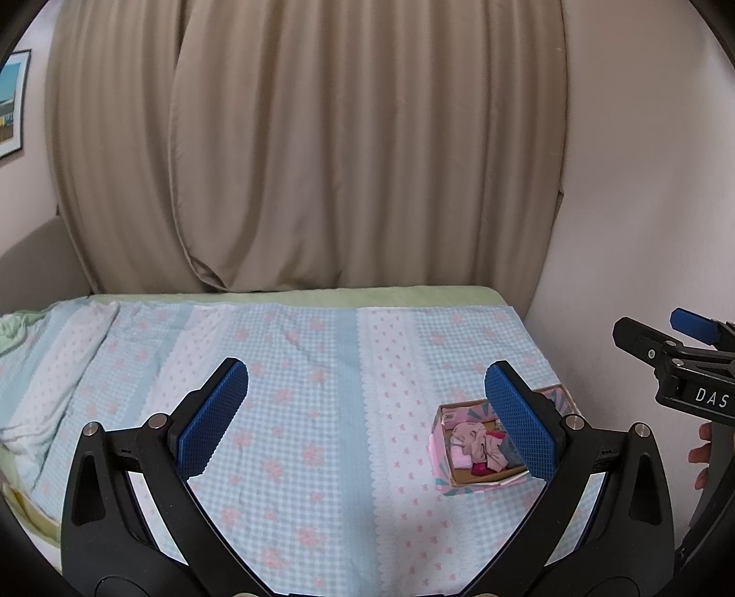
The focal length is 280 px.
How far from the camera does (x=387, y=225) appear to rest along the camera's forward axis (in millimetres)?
938

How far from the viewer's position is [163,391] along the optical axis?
0.546 meters

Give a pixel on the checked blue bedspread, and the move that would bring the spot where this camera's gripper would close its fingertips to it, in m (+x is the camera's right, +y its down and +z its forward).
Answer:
[299, 413], offset (-0.143, 0.238, 0.423)

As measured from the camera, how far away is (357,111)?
71.5cm

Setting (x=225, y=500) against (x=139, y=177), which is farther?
(x=139, y=177)

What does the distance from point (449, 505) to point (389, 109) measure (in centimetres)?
98.6

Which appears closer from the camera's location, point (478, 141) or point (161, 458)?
point (161, 458)

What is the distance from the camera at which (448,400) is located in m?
0.586

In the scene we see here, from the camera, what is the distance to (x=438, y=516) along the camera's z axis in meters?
0.361

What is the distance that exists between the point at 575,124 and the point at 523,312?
76.4 cm

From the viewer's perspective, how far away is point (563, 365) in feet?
2.623

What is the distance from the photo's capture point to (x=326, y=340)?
0.749m

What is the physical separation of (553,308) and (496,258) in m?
0.295

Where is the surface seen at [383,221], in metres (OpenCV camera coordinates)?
(0.058, -0.220, 0.927)

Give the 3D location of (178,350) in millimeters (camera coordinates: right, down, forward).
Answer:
(-542, 184, 673)

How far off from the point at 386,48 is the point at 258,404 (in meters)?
1.002

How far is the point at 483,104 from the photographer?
69.3 centimetres
